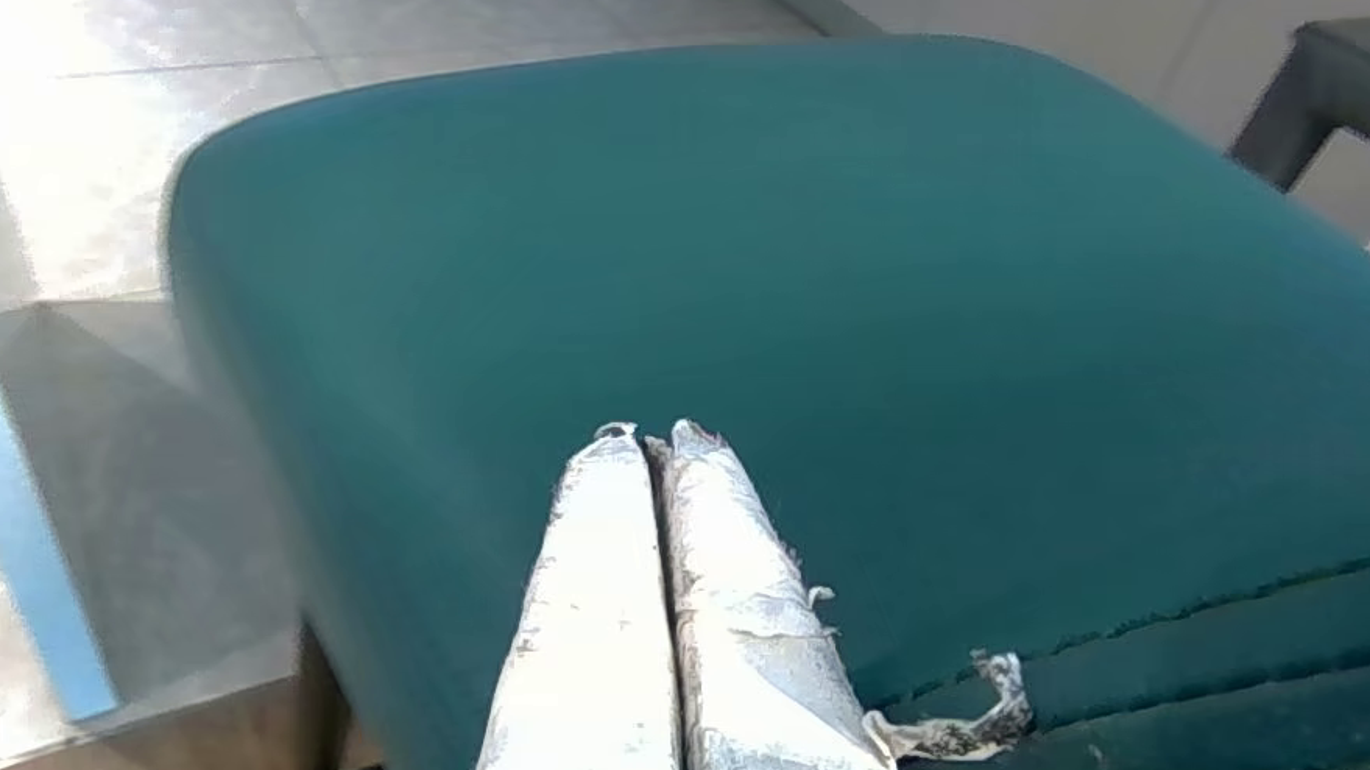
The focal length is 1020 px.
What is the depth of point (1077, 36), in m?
1.449
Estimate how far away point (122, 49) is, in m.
1.707
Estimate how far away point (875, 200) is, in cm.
30.1
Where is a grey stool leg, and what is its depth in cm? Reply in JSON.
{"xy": [1281, 137], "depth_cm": 69.8}
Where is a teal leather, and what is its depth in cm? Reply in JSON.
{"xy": [1143, 449], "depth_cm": 23.6}
